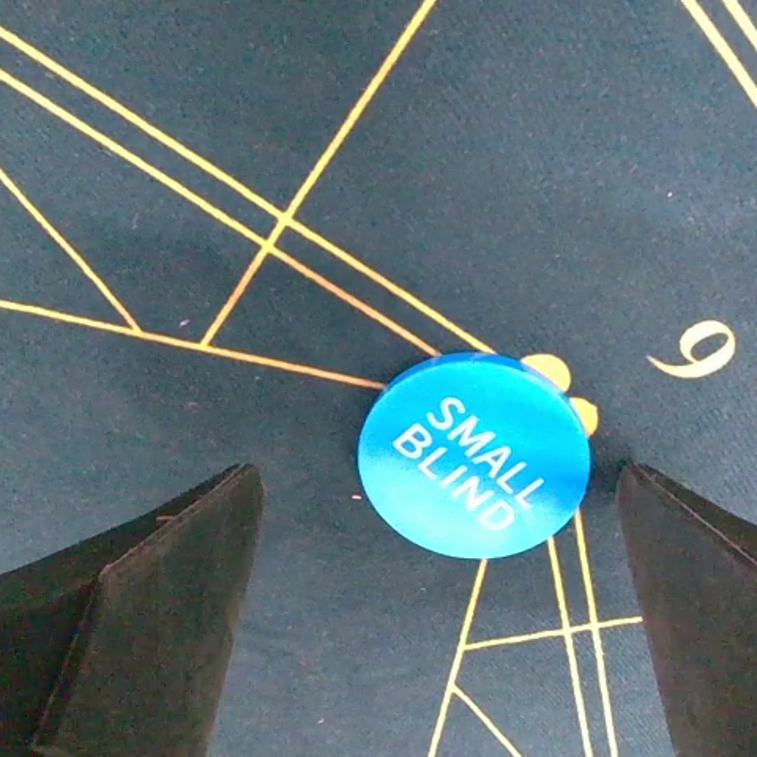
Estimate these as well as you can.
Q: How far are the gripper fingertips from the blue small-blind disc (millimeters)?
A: 11 mm.
